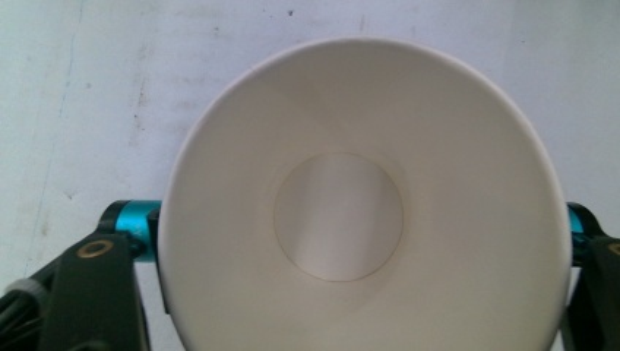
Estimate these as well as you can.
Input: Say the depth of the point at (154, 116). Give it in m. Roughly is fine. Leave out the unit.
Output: 0.15
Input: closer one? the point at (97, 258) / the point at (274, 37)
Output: point at (97, 258)
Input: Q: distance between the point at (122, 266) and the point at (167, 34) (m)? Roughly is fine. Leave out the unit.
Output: 0.13
